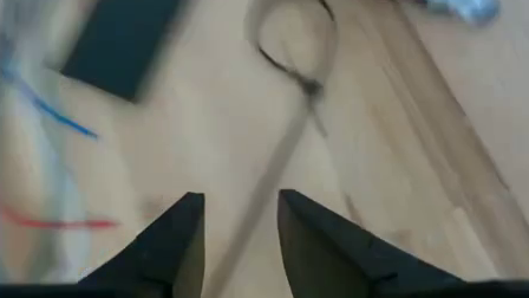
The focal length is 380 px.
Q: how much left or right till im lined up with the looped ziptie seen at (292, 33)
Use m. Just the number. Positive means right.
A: 0.028
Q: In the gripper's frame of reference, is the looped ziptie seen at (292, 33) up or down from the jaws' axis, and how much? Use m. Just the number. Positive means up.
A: 0.042
